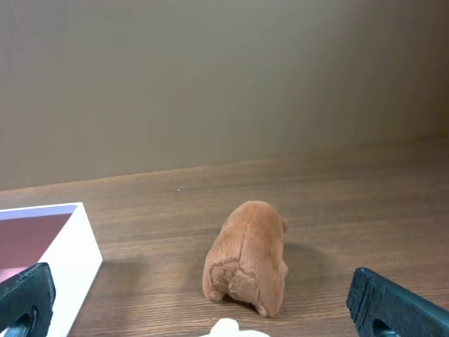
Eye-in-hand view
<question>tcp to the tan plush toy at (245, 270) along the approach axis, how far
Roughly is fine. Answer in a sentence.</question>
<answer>The approach depth from the fingertips to the tan plush toy at (245, 270) is about 0.14m.</answer>
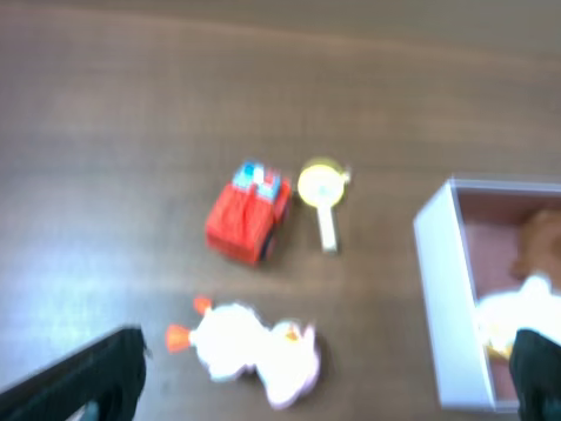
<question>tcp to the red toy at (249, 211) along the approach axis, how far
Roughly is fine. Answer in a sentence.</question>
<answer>The approach depth from the fingertips to the red toy at (249, 211) is about 0.23m.</answer>
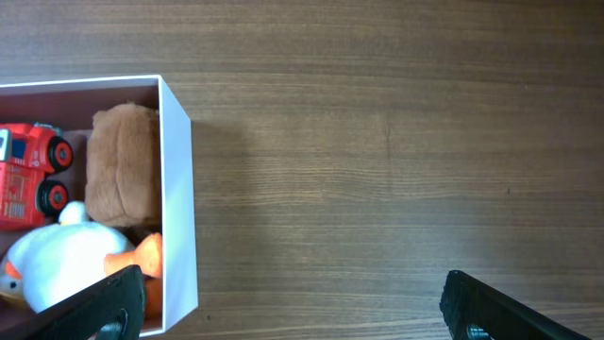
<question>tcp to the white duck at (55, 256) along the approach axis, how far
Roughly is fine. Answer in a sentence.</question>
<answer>The approach depth from the fingertips to the white duck at (55, 256) is about 0.11m.</answer>
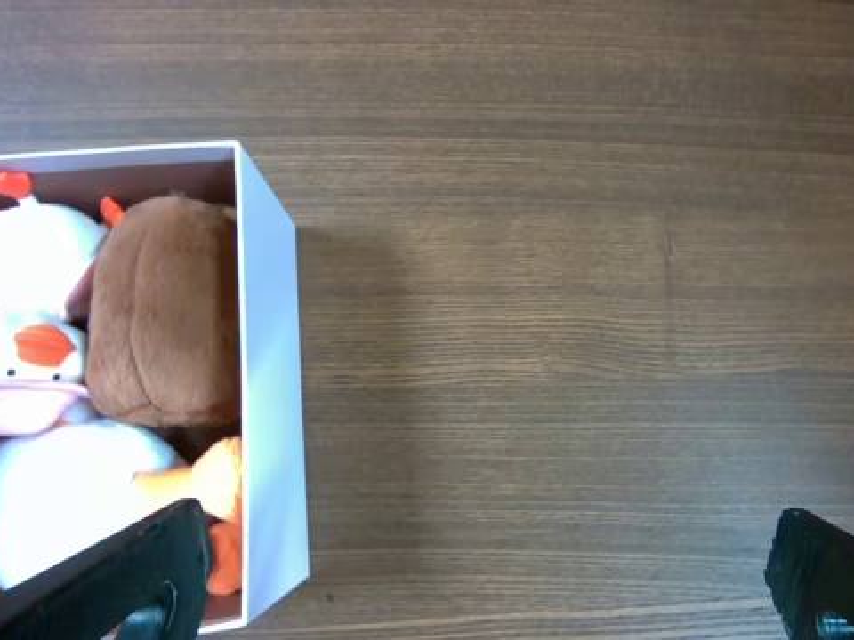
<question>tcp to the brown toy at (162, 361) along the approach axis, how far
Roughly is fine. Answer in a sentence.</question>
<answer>The approach depth from the fingertips to the brown toy at (162, 361) is about 0.13m.</answer>
